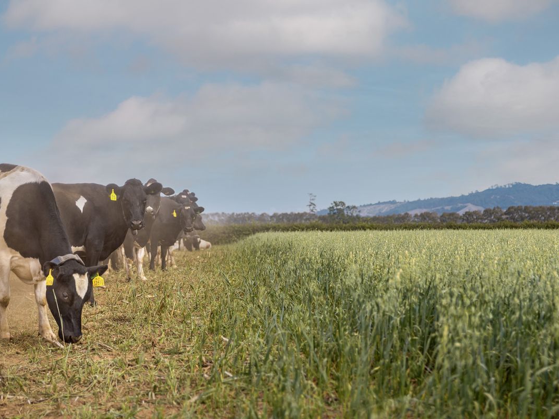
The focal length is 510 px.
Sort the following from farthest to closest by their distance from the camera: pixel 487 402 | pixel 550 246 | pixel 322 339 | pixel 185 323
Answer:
pixel 550 246
pixel 185 323
pixel 322 339
pixel 487 402

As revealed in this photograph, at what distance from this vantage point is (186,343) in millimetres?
6606

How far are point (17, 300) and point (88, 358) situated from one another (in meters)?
5.71

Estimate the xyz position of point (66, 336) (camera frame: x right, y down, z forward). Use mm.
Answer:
(-2827, 1685, 6733)

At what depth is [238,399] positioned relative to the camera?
4284 millimetres

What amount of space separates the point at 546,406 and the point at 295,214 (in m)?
76.0

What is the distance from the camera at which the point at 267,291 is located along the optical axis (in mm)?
8146

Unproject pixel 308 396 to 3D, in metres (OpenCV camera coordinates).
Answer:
(0.21, 1.40, 3.82)

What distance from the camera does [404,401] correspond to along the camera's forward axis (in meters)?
3.49

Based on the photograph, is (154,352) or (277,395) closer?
(277,395)

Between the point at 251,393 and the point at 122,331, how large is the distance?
3.83 m

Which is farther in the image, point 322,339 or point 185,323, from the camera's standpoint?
point 185,323

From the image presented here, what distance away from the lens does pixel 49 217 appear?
7.56 m

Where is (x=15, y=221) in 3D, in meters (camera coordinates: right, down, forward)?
(-3.87, 0.17, 7.44)

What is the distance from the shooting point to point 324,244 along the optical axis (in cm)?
1235

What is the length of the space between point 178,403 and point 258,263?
7459 millimetres

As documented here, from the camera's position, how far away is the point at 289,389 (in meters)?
3.77

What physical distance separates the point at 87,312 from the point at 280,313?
4.38 metres

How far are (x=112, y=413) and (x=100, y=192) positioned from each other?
26.9 ft

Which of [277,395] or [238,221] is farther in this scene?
[238,221]

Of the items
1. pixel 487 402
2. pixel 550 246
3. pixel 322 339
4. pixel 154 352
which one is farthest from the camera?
pixel 550 246

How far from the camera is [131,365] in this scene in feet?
19.0

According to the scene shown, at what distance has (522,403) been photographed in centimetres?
348
